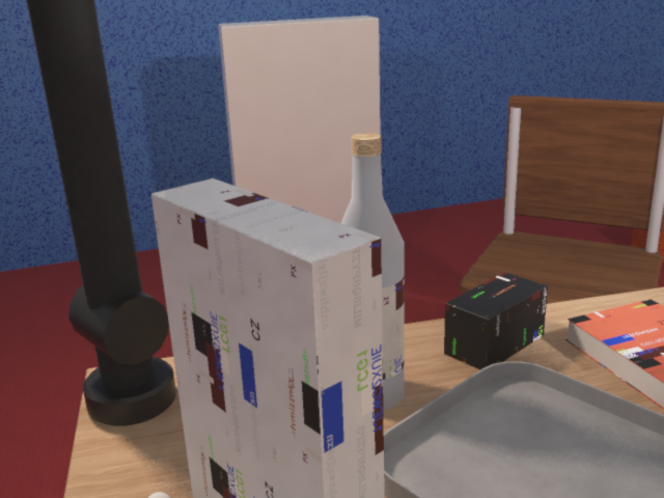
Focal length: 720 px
Query: Camera distance of the spot at pixel (x=438, y=483), in feet? Roughly is fine.
Result: The spot at pixel (x=438, y=483) lies at roughly 2 feet from the camera.
Query: Is the spot at pixel (x=288, y=50) more than 4 feet from where the picture was taken? Write 1 for yes and 0 for no.
Result: 1
Query: Work out how far the box at pixel (x=495, y=320) is from the spot at pixel (x=7, y=427). Use feet. Roughly is fine.
Result: In the real scene, the box at pixel (x=495, y=320) and the spot at pixel (x=7, y=427) are separated by 6 feet, point to point.
Query: Tell me if the box at pixel (x=495, y=320) is nearer to the camera than 2 feet. Write 1 for yes and 0 for no.
Result: 0
Query: Which of the two, the spot at pixel (x=332, y=420) or the spot at pixel (x=585, y=185), is further from the camera?
Result: Between the spot at pixel (x=332, y=420) and the spot at pixel (x=585, y=185), the greater distance from the camera belongs to the spot at pixel (x=585, y=185).
